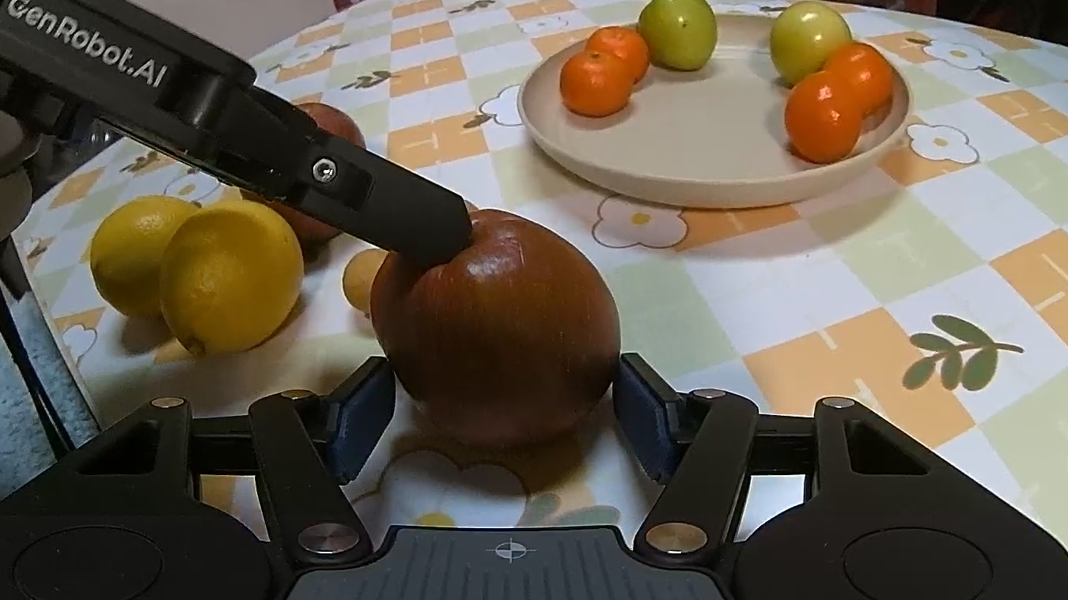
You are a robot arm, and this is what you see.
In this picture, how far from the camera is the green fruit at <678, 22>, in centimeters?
30.6 centimeters.
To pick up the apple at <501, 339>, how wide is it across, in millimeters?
52 millimeters.
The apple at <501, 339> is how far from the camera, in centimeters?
11.8 centimeters.
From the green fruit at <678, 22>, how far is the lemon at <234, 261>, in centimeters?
25.6 centimeters.
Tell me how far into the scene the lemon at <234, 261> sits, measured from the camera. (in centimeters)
19.4 centimeters.
